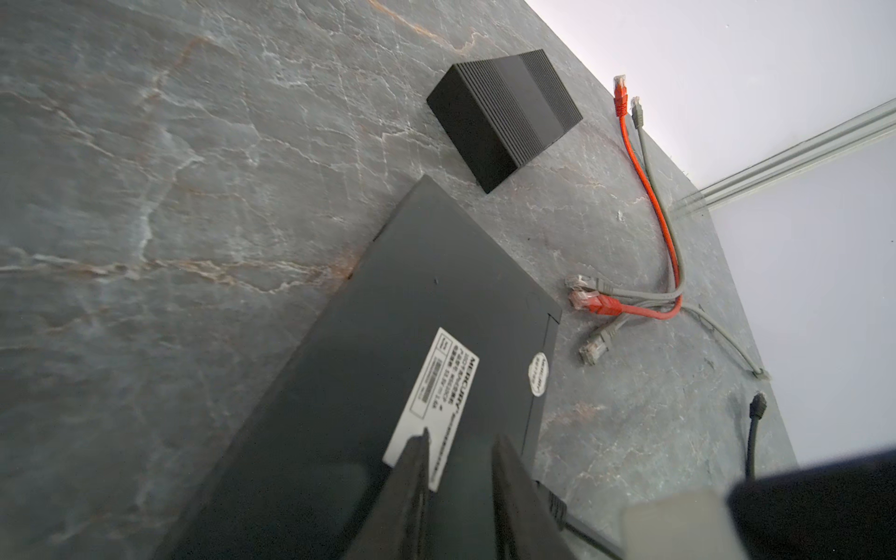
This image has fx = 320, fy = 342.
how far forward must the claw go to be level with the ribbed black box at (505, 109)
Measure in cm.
15.7 centimeters.
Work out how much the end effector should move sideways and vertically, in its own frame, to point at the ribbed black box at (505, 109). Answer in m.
Move 0.035 meters right and 0.086 meters up.
